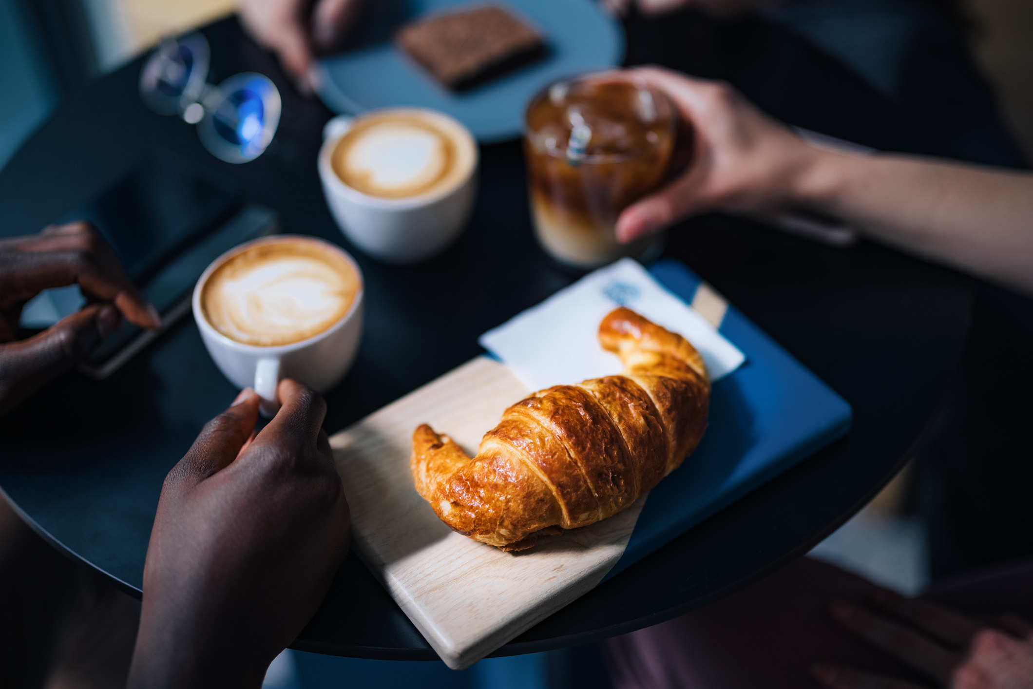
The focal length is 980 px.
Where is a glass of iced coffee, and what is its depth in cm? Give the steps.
Position in the image: (594, 162)
Endpoints: (571, 265), (615, 73)
Size in pixels = √((615 − 571)² + (265 − 73)²) = 197 px
Real size ≈ 11.6 cm
Depth = focal length × real size ÷ size in pixels = 980 × 11.6 ÷ 197 = 57.7 cm
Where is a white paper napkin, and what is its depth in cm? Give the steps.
Position in the image: (578, 320)
Endpoints: (478, 341), (703, 318)
Size in pixels = √((703 − 478)² + (341 − 318)²) = 226 px
Real size ≈ 12.5 cm
Depth = focal length × real size ÷ size in pixels = 980 × 12.5 ÷ 226 = 54.2 cm
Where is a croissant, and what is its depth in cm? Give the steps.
Position in the image: (573, 444)
Endpoints: (439, 517), (706, 370)
Size in pixels = √((706 − 439)² + (517 − 370)²) = 305 px
Real size ≈ 14.0 cm
Depth = focal length × real size ÷ size in pixels = 980 × 14.0 ÷ 305 = 45.0 cm
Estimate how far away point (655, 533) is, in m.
0.46
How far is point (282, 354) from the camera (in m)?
0.49
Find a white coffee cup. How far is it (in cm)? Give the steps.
Position in the image: (290, 356)
Endpoints: (205, 342), (358, 340)
Size in pixels = √((358 − 205)² + (342 − 340)²) = 153 px
Real size ≈ 7.7 cm
Depth = focal length × real size ÷ size in pixels = 980 × 7.7 ÷ 153 = 49.3 cm
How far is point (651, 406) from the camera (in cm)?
46.6
